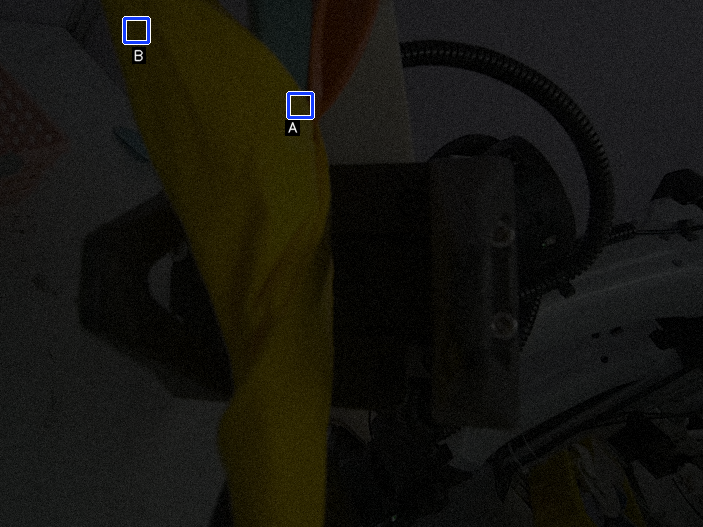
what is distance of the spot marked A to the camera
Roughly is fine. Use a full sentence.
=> In camera coordinates, the spot marked A has a depth of 67 mm.
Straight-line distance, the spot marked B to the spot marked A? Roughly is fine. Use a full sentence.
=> Between the spot marked B and the spot marked A, the distance is 26 mm.
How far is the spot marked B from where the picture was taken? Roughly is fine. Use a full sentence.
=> The estimated depth of the spot marked B from the camera is 60 mm.
